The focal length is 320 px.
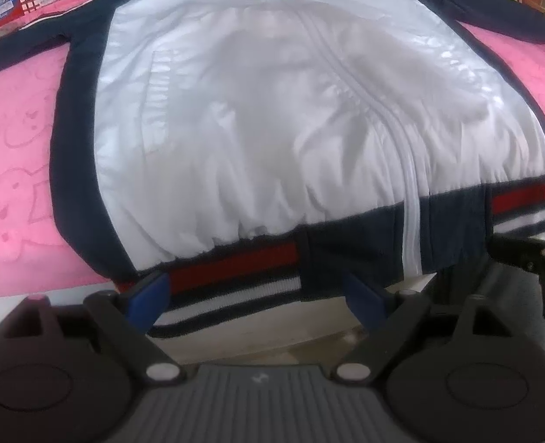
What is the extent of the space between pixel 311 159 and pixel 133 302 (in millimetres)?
114

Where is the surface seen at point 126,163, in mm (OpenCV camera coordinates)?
(-83, -32, 169)

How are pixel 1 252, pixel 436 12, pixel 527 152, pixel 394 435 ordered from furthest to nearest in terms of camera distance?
1. pixel 436 12
2. pixel 527 152
3. pixel 1 252
4. pixel 394 435

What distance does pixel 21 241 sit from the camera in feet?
0.501

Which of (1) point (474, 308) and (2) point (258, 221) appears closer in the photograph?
(1) point (474, 308)

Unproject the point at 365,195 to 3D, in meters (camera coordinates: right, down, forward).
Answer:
(0.051, -0.014, 0.171)

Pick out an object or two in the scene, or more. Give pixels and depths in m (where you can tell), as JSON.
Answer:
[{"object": "zipped jacket", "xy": [260, 100], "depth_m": 0.197}, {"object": "red crate", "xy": [0, 0]}]

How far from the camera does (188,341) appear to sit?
0.179 metres

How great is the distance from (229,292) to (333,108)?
12.8 centimetres

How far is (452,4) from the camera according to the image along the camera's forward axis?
0.337m

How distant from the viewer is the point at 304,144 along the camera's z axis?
0.572 feet

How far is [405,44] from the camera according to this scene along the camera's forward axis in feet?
0.843

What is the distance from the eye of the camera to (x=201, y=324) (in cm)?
17.3

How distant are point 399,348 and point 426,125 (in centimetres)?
16.4

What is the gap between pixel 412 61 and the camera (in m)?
0.238

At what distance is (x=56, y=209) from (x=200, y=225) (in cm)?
9.0

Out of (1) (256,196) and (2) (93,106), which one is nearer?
(1) (256,196)

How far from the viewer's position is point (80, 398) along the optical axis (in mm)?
47
